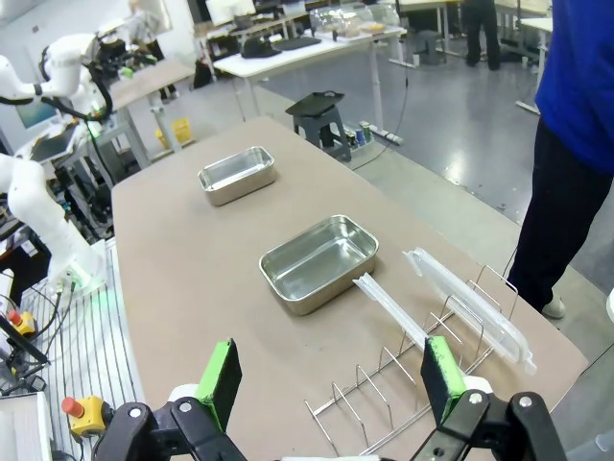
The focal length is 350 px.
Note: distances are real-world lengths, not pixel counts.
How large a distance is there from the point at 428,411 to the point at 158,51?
5.607 meters

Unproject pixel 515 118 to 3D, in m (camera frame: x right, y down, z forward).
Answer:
(1.914, -1.099, 2.654)

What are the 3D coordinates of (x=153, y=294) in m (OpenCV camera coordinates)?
(-0.311, 0.112, 0.654)

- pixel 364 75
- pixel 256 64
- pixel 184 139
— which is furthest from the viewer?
pixel 364 75

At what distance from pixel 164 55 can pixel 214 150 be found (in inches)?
187.52

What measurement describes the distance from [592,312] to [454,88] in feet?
9.333

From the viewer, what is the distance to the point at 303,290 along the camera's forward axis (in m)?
0.591

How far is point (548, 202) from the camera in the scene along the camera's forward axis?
27.47 inches

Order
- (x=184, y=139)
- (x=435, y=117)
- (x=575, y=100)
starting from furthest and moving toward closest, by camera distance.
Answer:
(x=184, y=139)
(x=435, y=117)
(x=575, y=100)

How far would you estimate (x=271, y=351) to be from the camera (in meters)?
0.519

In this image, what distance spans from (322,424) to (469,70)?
4.483m

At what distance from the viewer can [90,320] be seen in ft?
2.705

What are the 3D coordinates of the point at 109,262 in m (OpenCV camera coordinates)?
(-0.626, 0.076, 0.986)

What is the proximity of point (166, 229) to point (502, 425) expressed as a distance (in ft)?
2.739

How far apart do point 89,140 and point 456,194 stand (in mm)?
2411

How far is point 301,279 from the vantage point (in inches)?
24.10

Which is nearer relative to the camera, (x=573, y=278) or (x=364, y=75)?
(x=573, y=278)

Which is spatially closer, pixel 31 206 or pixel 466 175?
pixel 31 206

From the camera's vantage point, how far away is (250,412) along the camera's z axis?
17.70 inches

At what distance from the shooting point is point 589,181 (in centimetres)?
57.0

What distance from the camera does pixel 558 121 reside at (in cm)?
56.2

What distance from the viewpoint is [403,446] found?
14.74 inches

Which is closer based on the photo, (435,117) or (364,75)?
(435,117)
